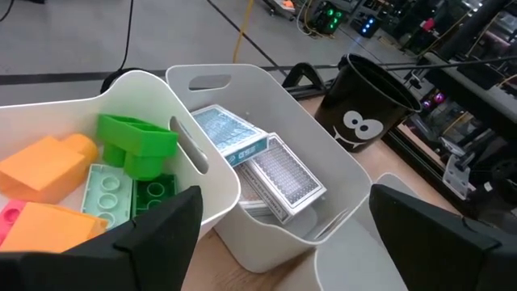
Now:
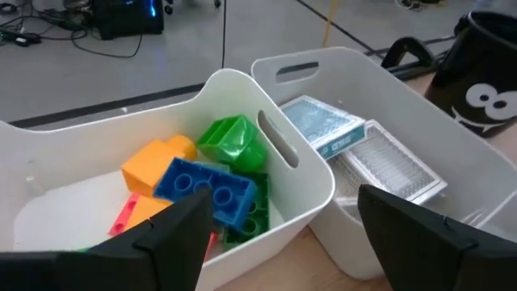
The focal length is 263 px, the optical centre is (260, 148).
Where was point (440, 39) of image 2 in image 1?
[329, 66]
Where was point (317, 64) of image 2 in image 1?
[229, 77]
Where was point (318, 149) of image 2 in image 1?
[226, 157]
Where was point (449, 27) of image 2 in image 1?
[335, 58]
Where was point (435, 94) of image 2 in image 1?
[323, 114]
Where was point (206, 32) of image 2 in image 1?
[106, 16]
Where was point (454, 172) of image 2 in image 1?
[332, 180]
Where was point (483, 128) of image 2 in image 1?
[353, 145]
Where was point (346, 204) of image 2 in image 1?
[248, 206]
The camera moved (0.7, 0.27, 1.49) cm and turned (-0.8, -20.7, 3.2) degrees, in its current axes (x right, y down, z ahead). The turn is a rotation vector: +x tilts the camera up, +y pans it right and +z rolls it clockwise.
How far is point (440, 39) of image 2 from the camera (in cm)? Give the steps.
Match in image 1: (329, 66)
Lens distortion: small
With the camera's turn undone = (329, 66) rotated by (0.8, 20.7, -3.2) degrees = (441, 39)
Shift in x = 441 - 440 = 1 px, too small to triangulate
Estimated depth: about 279.6 cm
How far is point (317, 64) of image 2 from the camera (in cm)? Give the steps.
Match in image 1: (229, 77)
Lens distortion: small
With the camera's turn undone = (229, 77) rotated by (0.8, 20.7, -3.2) degrees = (321, 71)
Shift in y = 71 - 64 = 7 px, too small to triangulate
Estimated depth: about 28.4 cm
